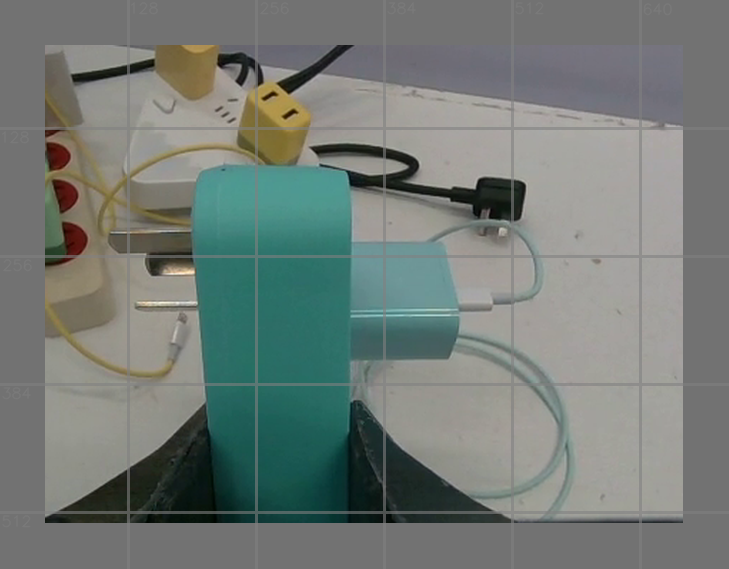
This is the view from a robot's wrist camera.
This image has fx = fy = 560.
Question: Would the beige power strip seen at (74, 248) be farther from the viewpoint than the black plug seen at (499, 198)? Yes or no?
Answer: No

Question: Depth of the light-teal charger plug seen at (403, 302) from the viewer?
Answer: 183 mm

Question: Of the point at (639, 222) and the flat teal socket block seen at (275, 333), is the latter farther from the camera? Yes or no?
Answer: No

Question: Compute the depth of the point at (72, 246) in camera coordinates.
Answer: 324 mm

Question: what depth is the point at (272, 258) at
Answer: 104 mm

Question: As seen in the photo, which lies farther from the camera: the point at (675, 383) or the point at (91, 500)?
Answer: The point at (675, 383)

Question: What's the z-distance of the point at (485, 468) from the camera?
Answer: 291 mm

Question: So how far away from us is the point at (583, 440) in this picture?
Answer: 310 mm

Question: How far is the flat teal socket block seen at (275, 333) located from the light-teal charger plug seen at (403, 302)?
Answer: 82 mm

